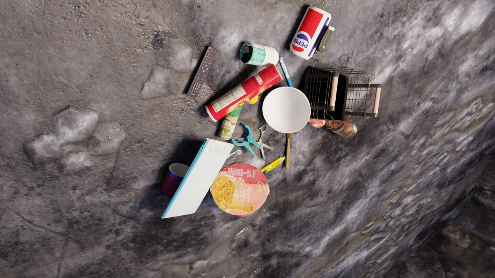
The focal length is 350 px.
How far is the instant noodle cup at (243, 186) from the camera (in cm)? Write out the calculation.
Edge pixels: (209, 189), (269, 189)
True size across the line of sight ~ 19.2 cm
Size in the image = 269 - 209 = 60 px
Distance from the camera = focal length * true size / size in the image = 350 * 19.2 / 60 = 112.0 cm
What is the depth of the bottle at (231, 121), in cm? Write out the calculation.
Edge pixels: (239, 106), (227, 140)
True size across the line of sight ~ 10.5 cm
Size in the image = sqrt((239 - 227)**2 + (140 - 106)**2) = 36 px
Distance from the camera = focal length * true size / size in the image = 350 * 10.5 / 36 = 102.1 cm
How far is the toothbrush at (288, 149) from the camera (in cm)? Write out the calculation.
Edge pixels: (289, 133), (286, 169)
True size across the line of sight ~ 12.9 cm
Size in the image = sqrt((289 - 286)**2 + (169 - 133)**2) = 36 px
Distance from the camera = focal length * true size / size in the image = 350 * 12.9 / 36 = 125.4 cm
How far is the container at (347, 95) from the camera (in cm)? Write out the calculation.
Edge pixels: (303, 92), (380, 92)
True size across the line of sight ~ 24.2 cm
Size in the image = 380 - 303 = 77 px
Distance from the camera = focal length * true size / size in the image = 350 * 24.2 / 77 = 110.0 cm
